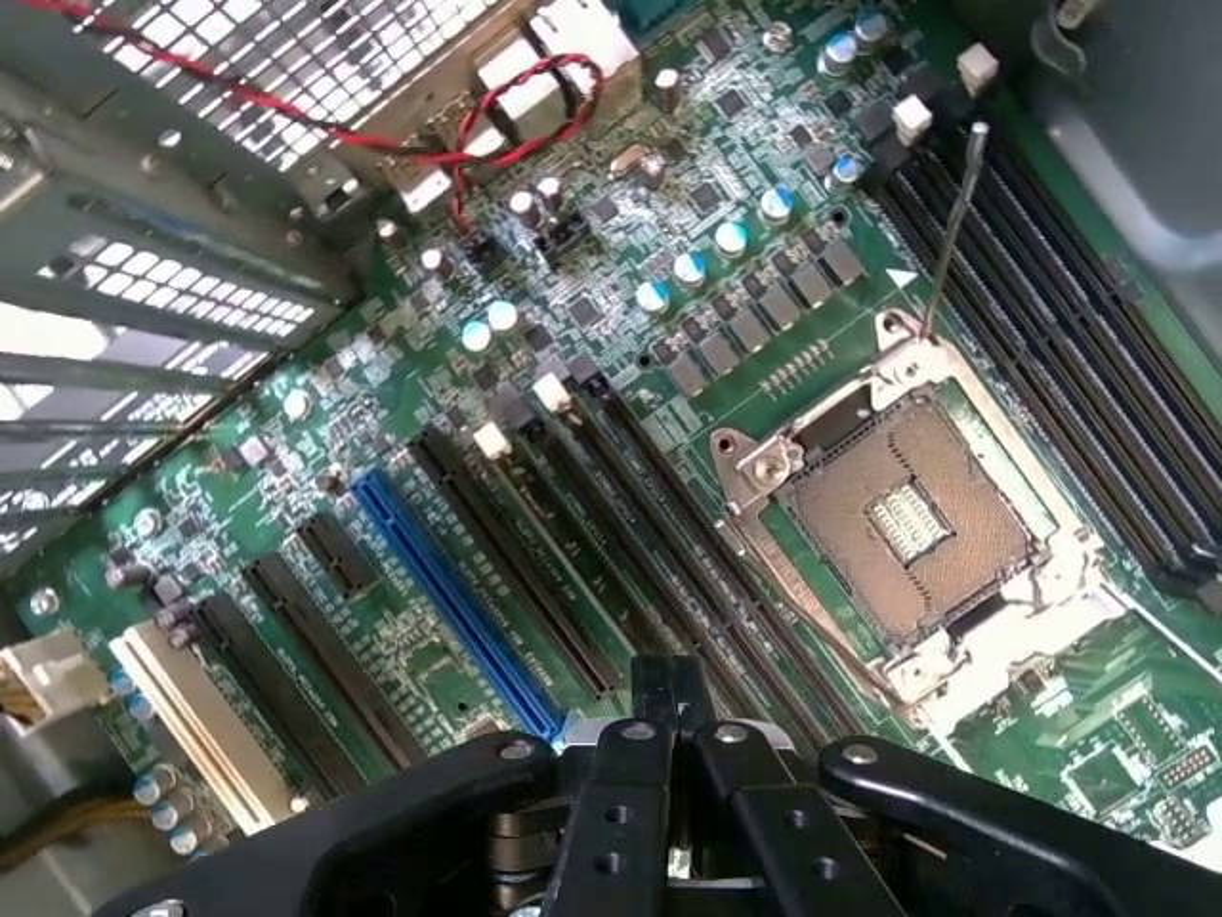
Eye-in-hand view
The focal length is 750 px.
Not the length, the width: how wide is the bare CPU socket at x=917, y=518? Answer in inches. 1.9 in.
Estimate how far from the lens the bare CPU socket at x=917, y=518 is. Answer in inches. 8.2 in.
